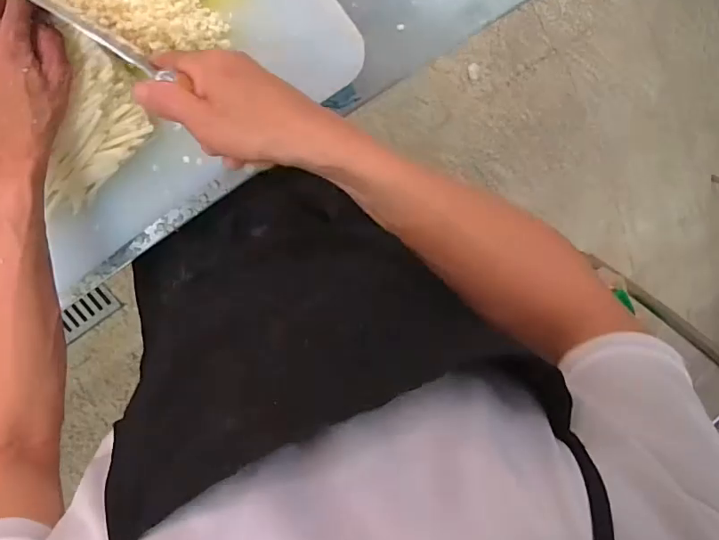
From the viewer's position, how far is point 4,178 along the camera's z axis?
33.2cm

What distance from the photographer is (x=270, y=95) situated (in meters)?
0.327

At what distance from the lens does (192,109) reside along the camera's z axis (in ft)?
1.083

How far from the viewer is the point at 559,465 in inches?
8.28

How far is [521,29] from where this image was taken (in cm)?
147.6

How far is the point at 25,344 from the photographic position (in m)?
0.332

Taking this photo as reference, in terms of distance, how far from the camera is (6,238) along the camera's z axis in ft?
1.080

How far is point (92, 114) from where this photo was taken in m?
0.384

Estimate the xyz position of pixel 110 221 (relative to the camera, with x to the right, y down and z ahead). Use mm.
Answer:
(-218, -45, 450)

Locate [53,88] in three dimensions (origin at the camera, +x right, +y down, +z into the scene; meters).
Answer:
(-0.214, -0.136, 0.337)

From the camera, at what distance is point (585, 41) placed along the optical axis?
153.7 cm

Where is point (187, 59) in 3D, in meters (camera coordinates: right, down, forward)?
(-0.113, -0.148, 0.348)
